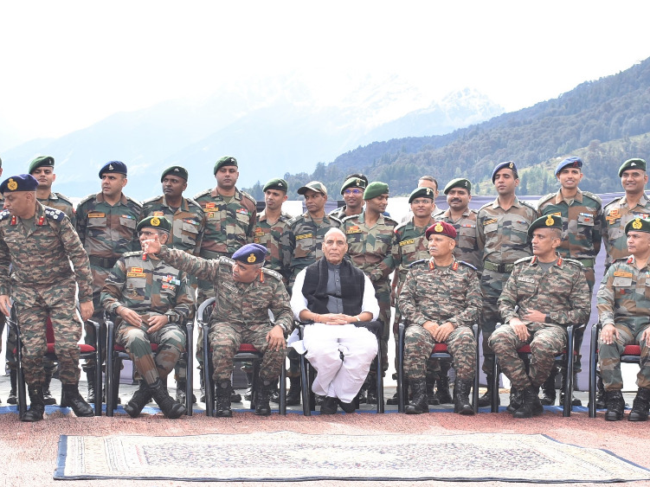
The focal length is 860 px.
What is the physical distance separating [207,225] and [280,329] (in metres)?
1.61

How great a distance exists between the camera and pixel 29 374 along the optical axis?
518 cm

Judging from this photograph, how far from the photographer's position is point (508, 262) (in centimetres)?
633

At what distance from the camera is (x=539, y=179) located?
71.0 meters

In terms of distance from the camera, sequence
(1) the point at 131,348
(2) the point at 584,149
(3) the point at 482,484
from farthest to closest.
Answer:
1. (2) the point at 584,149
2. (1) the point at 131,348
3. (3) the point at 482,484

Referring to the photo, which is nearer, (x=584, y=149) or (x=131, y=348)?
(x=131, y=348)

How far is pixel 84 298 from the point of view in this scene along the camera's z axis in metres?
5.35

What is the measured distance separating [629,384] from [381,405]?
2564 millimetres

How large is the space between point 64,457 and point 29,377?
4.67ft

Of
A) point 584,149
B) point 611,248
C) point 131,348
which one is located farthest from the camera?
point 584,149

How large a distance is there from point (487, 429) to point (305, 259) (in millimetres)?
2251

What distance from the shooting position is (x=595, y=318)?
7.39m

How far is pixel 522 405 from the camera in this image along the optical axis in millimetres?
5536

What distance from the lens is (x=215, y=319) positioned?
226 inches

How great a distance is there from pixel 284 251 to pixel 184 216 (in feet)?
2.69

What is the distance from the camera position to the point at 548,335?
550cm

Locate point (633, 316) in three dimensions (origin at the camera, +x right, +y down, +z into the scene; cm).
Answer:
(205, 48, 562)

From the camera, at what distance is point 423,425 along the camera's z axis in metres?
5.05

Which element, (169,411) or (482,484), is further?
(169,411)

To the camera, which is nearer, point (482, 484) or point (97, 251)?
point (482, 484)

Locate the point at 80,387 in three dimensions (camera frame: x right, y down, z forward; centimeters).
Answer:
(-197, 116, 697)

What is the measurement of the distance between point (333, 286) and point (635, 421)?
7.06 ft

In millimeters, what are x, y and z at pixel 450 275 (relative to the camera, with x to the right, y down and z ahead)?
(881, 224, 5979)
